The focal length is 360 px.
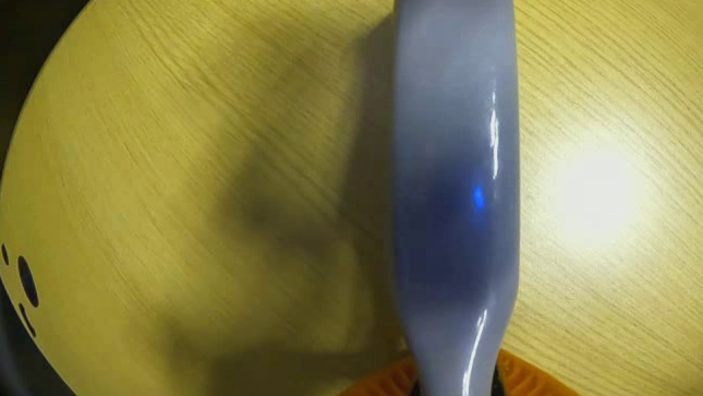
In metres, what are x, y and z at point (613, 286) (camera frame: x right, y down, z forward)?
(0.120, 0.050, 0.126)

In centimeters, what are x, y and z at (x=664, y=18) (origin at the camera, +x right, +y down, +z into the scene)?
(15.6, -11.5, 10.5)

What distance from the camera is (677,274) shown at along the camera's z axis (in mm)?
115

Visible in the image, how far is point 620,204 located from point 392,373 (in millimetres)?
130

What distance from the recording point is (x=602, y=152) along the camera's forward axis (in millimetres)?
124

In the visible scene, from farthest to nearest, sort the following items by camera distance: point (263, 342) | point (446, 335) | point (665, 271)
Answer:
1. point (263, 342)
2. point (665, 271)
3. point (446, 335)

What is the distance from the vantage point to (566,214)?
13.0 cm

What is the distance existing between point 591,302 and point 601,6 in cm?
17.3

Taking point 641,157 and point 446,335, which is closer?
point 446,335

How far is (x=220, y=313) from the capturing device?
0.583ft

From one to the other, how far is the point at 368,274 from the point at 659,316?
0.156m

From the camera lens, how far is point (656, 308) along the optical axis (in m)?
0.119

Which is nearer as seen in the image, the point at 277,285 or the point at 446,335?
the point at 446,335

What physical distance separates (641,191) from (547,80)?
0.075 metres

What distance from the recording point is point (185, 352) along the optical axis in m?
0.192

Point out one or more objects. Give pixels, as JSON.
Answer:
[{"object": "yellow wooden desktop", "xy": [200, 154]}, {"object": "small grey broom", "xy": [455, 176]}]

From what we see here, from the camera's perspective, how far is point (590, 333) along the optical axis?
0.130m

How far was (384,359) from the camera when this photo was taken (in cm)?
15.6
